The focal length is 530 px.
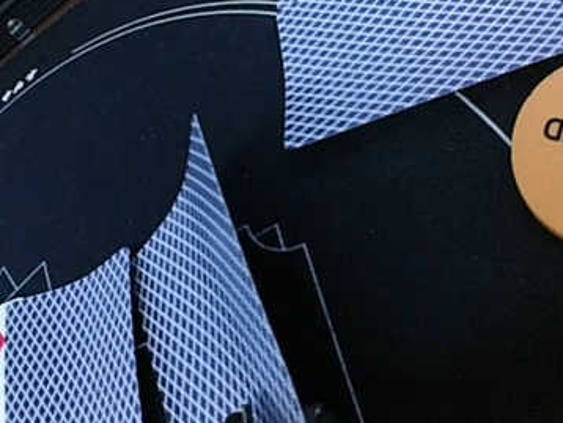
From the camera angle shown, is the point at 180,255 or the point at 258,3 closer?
the point at 180,255

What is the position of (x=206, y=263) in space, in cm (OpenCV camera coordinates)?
(-2.0, 1.4, 14.2)

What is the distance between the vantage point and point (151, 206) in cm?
16.8

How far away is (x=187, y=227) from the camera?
0.500 ft

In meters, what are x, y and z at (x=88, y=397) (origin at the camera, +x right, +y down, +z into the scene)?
(-0.057, 0.057, 0.147)

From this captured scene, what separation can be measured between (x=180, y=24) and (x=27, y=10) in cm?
15.0

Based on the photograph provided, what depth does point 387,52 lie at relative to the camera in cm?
14.5

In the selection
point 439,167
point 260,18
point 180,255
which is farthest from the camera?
point 260,18

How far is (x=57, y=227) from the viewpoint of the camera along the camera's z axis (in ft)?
0.625

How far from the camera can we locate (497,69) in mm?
121

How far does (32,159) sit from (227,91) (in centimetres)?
10.8

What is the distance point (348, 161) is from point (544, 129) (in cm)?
5.1

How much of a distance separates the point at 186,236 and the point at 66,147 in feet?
0.306

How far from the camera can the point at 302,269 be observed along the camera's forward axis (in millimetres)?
131

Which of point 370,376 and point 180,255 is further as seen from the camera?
point 180,255

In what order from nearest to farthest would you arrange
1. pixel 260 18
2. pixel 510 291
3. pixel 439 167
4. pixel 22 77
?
pixel 510 291 < pixel 439 167 < pixel 260 18 < pixel 22 77

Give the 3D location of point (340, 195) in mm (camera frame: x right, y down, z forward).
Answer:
(15, -4, 135)

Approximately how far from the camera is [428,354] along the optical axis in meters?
0.107

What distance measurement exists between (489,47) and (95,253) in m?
0.138

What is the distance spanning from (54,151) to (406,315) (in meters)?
0.168

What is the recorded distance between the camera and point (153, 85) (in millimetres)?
198

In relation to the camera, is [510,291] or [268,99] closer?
[510,291]

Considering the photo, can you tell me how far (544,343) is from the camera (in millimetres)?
96
